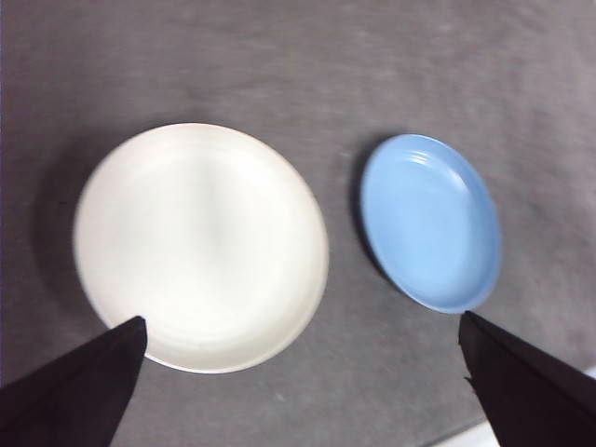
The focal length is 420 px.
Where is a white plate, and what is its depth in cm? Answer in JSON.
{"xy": [200, 246], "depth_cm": 35.6}
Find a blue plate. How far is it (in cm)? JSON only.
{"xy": [430, 223], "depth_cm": 48.9}
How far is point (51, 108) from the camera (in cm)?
32.9
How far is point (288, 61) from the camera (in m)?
0.46
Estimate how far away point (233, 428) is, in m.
0.33
